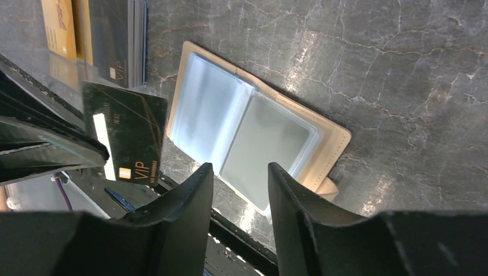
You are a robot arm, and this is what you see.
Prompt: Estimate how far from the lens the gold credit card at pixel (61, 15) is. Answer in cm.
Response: About 29.5 centimeters.

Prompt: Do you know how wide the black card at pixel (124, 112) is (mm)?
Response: Close to 54 millimeters.

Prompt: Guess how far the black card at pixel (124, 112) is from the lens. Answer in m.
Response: Around 0.168 meters.

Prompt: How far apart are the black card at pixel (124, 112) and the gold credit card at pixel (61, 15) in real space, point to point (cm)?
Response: It comes to 22.7 centimeters.

